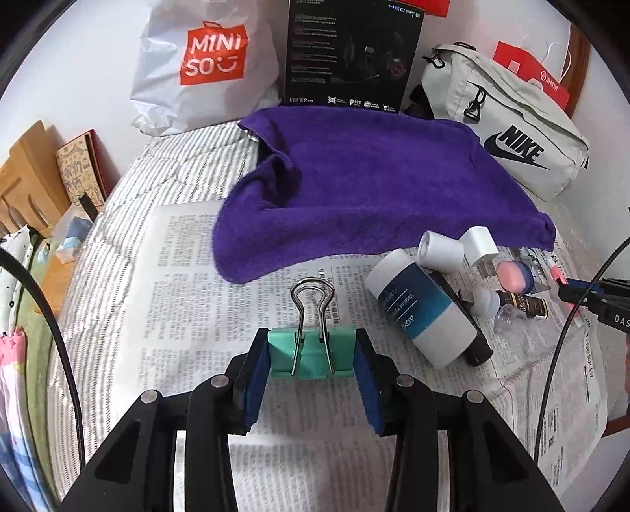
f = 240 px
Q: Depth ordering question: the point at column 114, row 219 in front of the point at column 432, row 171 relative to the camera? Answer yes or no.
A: Yes
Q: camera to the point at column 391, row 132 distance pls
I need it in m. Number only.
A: 0.283
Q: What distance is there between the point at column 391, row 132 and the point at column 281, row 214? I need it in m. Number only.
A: 0.247
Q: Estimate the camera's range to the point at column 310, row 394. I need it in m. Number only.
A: 0.124
